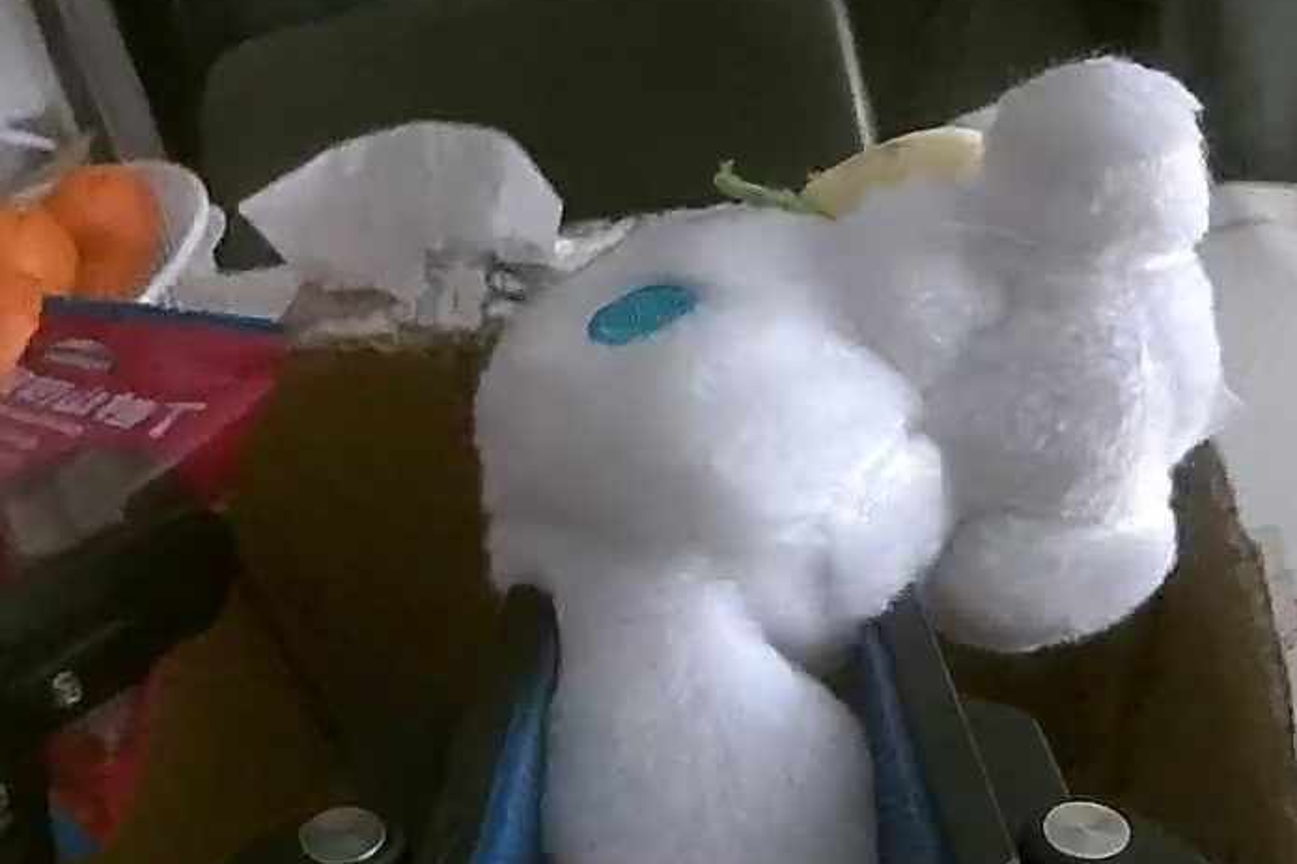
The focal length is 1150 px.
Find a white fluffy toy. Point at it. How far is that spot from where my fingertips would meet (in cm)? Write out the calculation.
Where the fingertips would meet: at (714, 633), depth ≈ 12.9 cm
White fluffy toy: at (754, 426), depth ≈ 10.5 cm
Forward = object depth − fingertip depth = 10.5 − 12.9 = -2.4 cm
Right of the fingertips ≈ 0.3 cm
Down from the fingertips ≈ -2.6 cm
Distance = √(forward² + right² + down²) = √((-2.4)² + 0.3² + (-2.6)²) = 3.6 cm
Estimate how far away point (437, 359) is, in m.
0.238
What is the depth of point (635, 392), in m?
0.108
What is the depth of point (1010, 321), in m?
0.108
